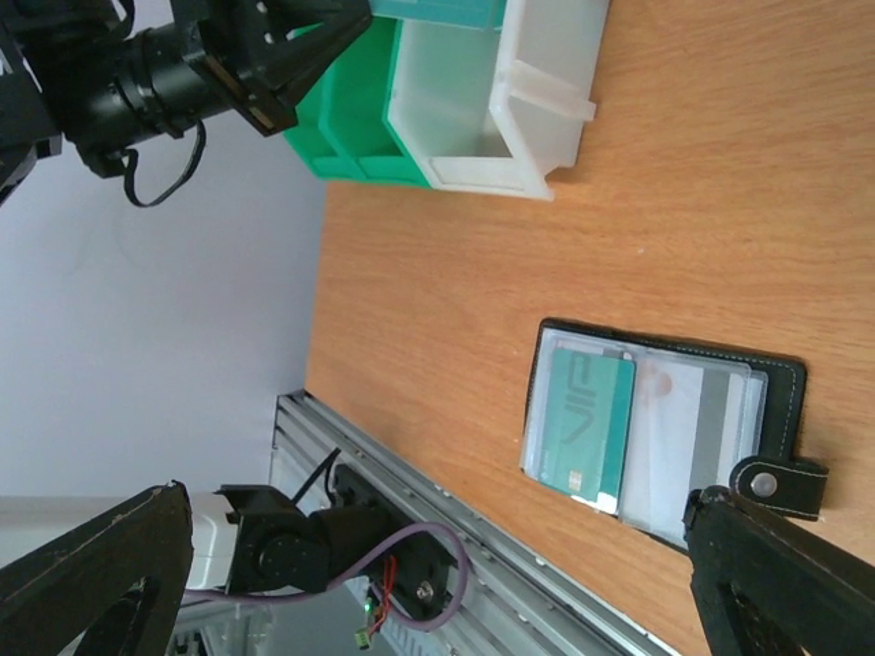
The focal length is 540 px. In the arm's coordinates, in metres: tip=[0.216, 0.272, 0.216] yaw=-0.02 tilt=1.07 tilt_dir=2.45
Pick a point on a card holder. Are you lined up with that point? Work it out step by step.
Card holder: at (785, 484)
Where the gripper would land if lowered straight down: (863, 448)
Error right in the image ≈ -0.018 m
Error up in the image ≈ -0.014 m
Image right, in the arm's axes = (cos(yaw), sin(yaw)) = (cos(-0.02), sin(-0.02)) = (1.000, -0.020)
Image up, in the arm's axes = (-sin(yaw), cos(yaw)) = (0.020, 1.000)
Move = error right × image right + error up × image up = -0.018 × (1.000, -0.020) + (-0.014) × (0.020, 1.000) = (-0.018, -0.014) m
New position = tip + move = (0.216, 0.272) + (-0.018, -0.014) = (0.198, 0.258) m
Length of the move = √((-0.018)² + (-0.014)²) = 0.023 m
Lined up (within 0.02 m)? 0.023 ≥ 0.02, so no
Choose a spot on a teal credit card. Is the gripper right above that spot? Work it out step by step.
Teal credit card: at (591, 388)
Where the gripper would land if lowered straight down: (863, 448)
Error right in the image ≈ -0.122 m
Error up in the image ≈ 0.025 m
Image right, in the arm's axes = (cos(yaw), sin(yaw)) = (cos(-0.02), sin(-0.02)) = (1.000, -0.020)
Image up, in the arm's axes = (-sin(yaw), cos(yaw)) = (0.020, 1.000)
Move = error right × image right + error up × image up = -0.122 × (1.000, -0.020) + 0.025 × (0.020, 1.000) = (-0.121, 0.027) m
New position = tip + move = (0.216, 0.272) + (-0.121, 0.027) = (0.095, 0.299) m
Length of the move = √((-0.121)² + 0.027²) = 0.124 m
Lined up (within 0.02 m)? 0.124 ≥ 0.02, so no
